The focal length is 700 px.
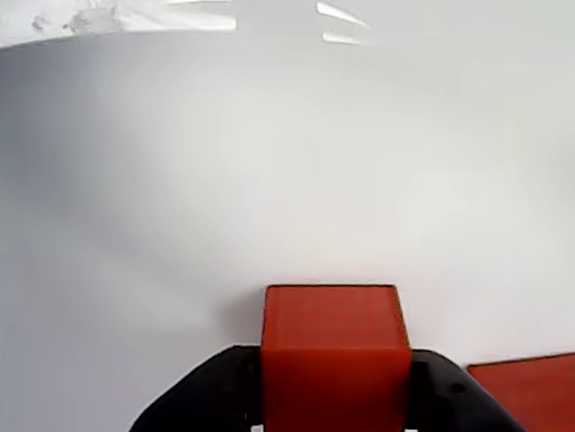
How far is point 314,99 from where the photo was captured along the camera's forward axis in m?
0.097

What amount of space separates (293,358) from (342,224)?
0.021 meters

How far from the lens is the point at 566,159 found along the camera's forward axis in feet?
0.321

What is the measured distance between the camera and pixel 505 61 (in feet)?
0.307

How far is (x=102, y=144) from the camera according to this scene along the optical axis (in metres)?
0.101

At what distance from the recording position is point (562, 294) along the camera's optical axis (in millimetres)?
105

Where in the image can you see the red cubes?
(335,372)

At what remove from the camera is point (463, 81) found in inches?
3.74

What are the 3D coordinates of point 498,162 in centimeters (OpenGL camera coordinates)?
(3.1, 0.8, -9.9)

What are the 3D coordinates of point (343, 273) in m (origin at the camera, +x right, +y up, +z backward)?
(0.008, -0.009, -0.106)

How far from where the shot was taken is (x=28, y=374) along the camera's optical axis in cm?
11.6

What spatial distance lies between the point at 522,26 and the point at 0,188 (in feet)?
0.276

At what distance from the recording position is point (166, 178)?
0.336 ft

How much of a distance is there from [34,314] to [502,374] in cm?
7.9
